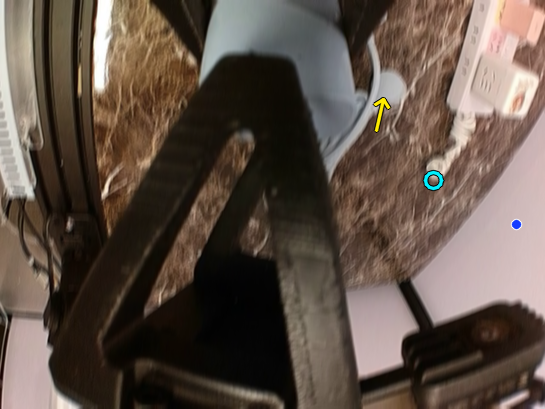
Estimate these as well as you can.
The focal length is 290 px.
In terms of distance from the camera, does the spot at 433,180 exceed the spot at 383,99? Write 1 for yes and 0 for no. 1
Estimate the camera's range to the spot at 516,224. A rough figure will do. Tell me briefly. Roughly 0.48 m.
